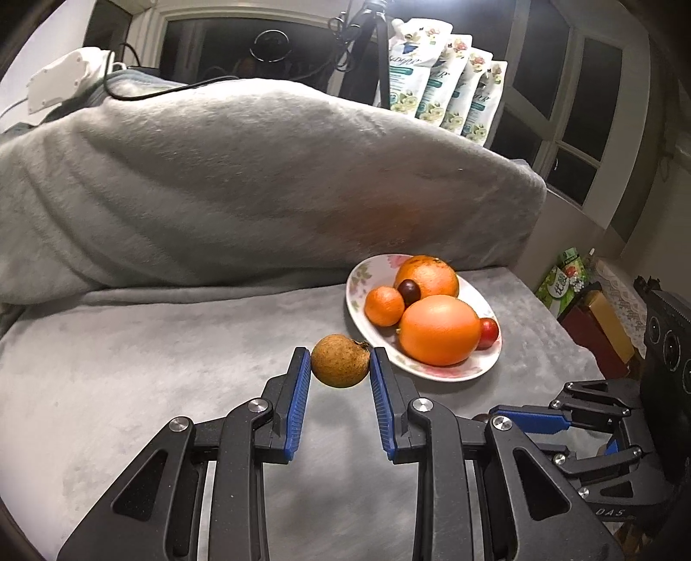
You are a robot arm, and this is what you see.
Point [451, 323] is at a depth of 20.3 centimetres.
Point [259, 248] is at a depth of 22.8 centimetres.
Point [550, 387] is at a depth of 23.1 centimetres.
